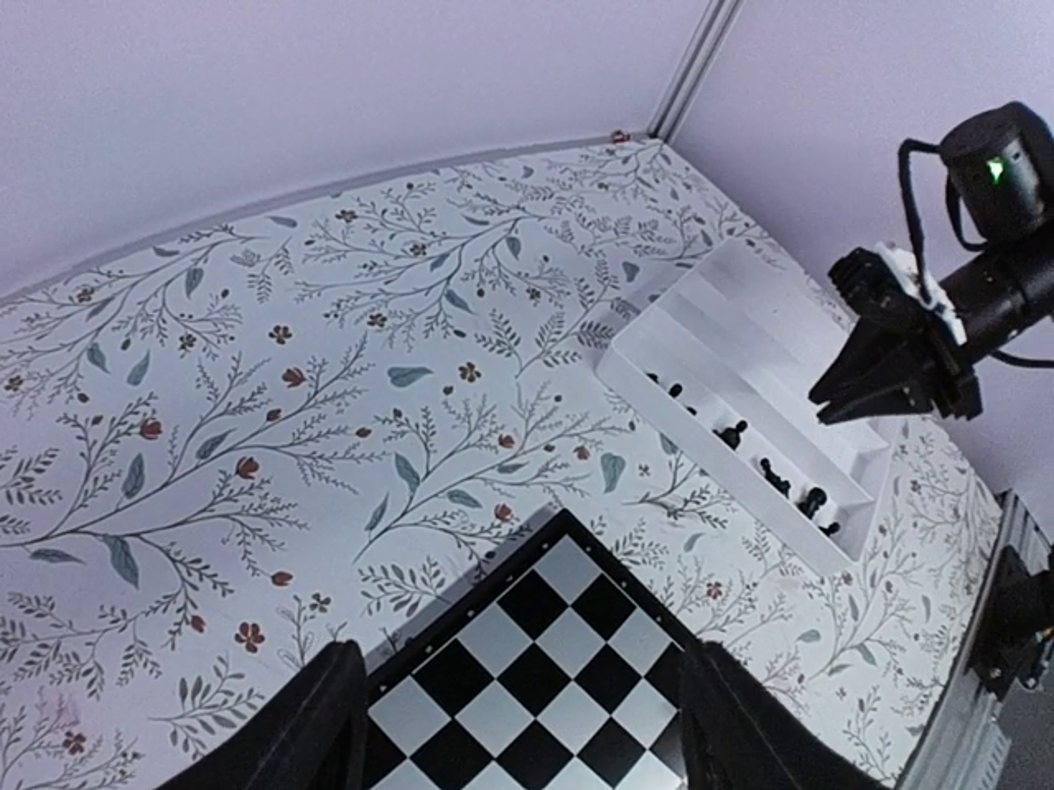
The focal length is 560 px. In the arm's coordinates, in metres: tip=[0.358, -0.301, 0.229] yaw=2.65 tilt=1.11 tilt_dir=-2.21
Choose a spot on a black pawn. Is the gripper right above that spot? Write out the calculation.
Black pawn: at (730, 435)
Spot straight below the gripper: (407, 717)
Gap right in the picture ≈ 0.234 m
Gap up in the picture ≈ 0.213 m
Picture right, in the arm's axes = (cos(yaw), sin(yaw)) = (cos(2.65), sin(2.65)) = (-0.882, 0.472)
Picture up, in the arm's axes = (-sin(yaw), cos(yaw)) = (-0.472, -0.882)
Move = gap right * picture right + gap up * picture up = 0.234 * (-0.882, 0.472) + 0.213 * (-0.472, -0.882) = (-0.307, -0.077) m
Goal = tip + move = (0.358, -0.301) + (-0.307, -0.077) = (0.051, -0.378) m
Distance to move = sqrt((-0.307)^2 + (-0.077)^2) = 0.317 m
Lined up (within 0.02 m)? 0.317 >= 0.02, so no
